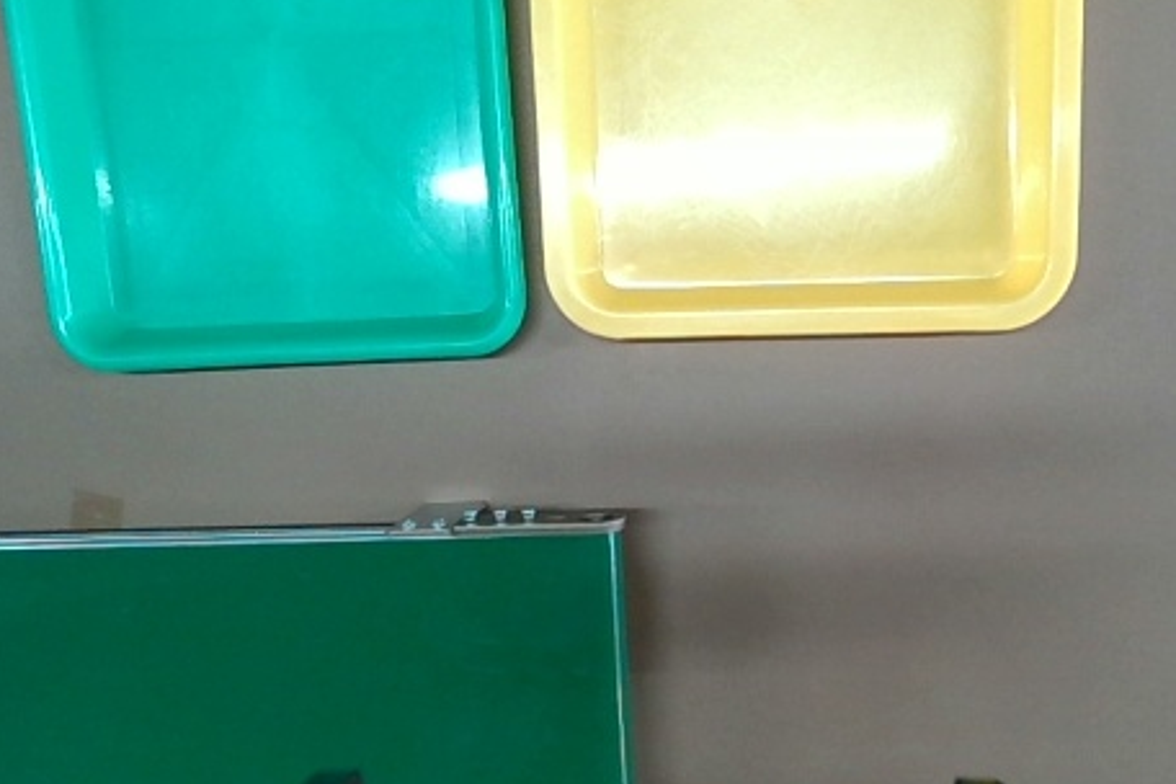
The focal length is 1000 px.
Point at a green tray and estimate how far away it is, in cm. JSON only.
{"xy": [254, 3], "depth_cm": 51.1}
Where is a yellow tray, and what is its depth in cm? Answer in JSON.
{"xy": [811, 21], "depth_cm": 50.3}
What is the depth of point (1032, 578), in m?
0.544
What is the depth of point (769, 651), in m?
0.557
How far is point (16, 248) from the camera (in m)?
0.537
